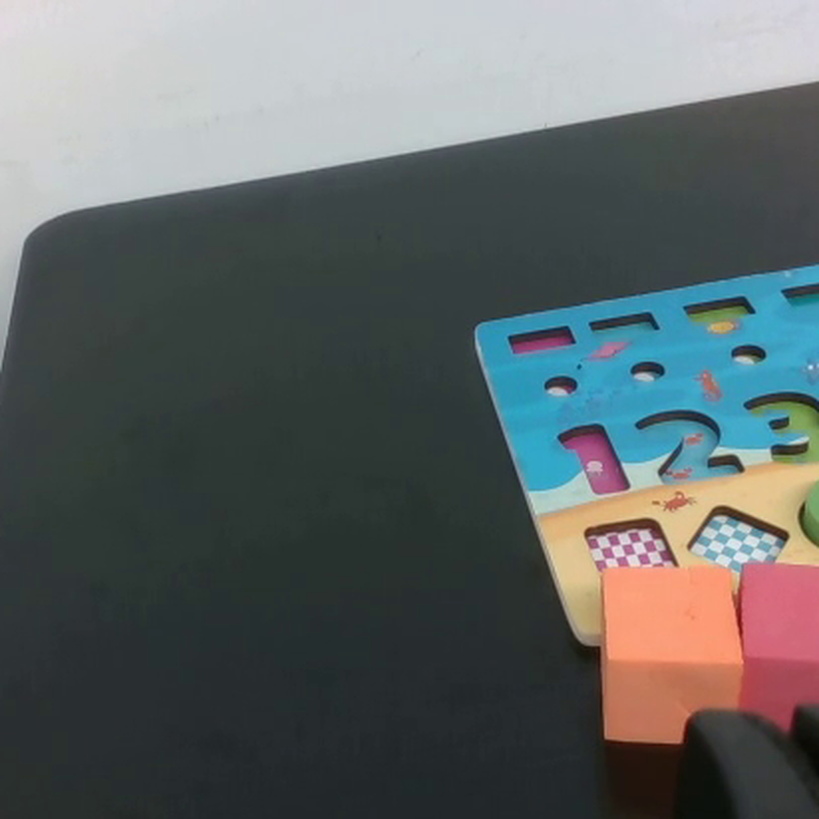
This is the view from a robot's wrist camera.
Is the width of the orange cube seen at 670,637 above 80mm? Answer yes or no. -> no
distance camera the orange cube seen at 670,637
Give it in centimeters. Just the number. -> 32.0
